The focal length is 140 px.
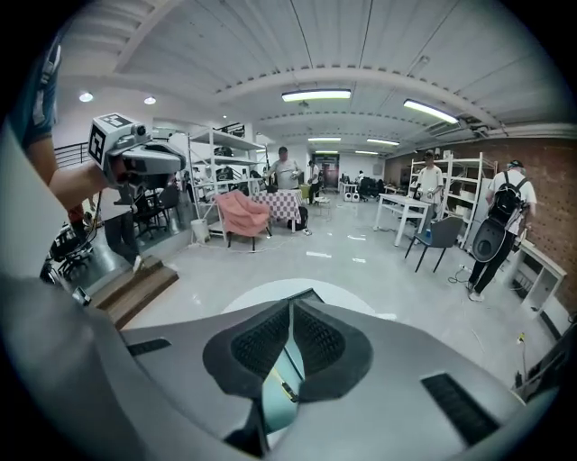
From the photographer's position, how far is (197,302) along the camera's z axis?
47.47 inches

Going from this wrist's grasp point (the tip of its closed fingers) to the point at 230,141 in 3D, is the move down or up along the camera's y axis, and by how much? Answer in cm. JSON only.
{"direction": "up", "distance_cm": 203.6}

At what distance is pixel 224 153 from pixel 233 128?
6.315 metres

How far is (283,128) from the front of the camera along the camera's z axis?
4522 millimetres

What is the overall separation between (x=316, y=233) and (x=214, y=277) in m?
2.035

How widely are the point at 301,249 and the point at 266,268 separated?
69.8cm

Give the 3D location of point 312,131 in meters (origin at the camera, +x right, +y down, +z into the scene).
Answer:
(0.855, -4.105, 4.750)

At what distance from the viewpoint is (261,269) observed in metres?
1.770

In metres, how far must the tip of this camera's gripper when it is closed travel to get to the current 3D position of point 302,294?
0.300

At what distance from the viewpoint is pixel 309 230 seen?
2.851 meters

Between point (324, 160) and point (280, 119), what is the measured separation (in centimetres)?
281.0

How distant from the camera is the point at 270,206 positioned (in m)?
2.712

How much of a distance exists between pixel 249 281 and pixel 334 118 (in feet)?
16.585

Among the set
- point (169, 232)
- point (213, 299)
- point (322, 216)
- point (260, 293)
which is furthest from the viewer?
point (322, 216)

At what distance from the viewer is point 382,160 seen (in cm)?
554.3

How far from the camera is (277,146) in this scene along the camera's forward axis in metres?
5.825

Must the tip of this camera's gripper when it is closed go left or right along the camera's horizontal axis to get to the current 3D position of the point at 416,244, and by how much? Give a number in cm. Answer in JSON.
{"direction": "right", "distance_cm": 251.7}

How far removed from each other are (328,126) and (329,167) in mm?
1938

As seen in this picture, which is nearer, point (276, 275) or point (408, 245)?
point (276, 275)

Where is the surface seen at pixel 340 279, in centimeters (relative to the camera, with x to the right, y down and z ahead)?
(59.6, 57.5, 155.9)

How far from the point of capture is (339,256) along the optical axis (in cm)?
202.4

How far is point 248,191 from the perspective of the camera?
3330 millimetres

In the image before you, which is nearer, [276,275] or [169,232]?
[276,275]

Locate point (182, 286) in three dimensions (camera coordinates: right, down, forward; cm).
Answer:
(-135.4, 68.0, 137.4)

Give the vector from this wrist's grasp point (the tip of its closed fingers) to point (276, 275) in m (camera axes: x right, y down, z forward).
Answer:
(-0.181, 0.487, 1.569)

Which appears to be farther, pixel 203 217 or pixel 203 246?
pixel 203 217

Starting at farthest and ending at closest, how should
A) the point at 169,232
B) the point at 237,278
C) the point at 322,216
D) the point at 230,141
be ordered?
the point at 322,216, the point at 230,141, the point at 169,232, the point at 237,278
